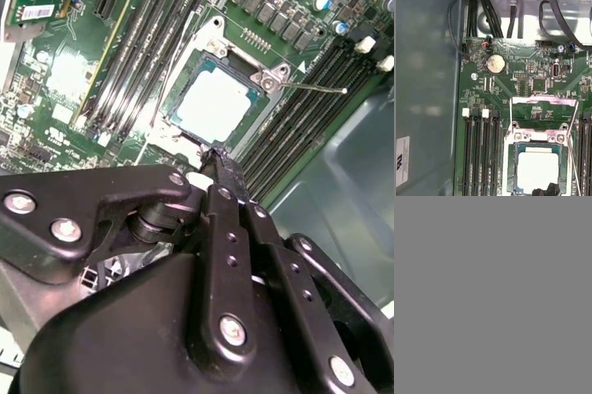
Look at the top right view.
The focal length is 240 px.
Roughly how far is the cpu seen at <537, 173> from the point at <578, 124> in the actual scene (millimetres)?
69 mm
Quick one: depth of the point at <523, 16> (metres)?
0.283 m
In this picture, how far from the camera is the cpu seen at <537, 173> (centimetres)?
24.7 cm
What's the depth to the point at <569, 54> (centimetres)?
25.8 cm
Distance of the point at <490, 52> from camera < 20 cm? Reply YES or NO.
NO
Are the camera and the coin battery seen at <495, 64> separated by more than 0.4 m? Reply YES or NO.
NO
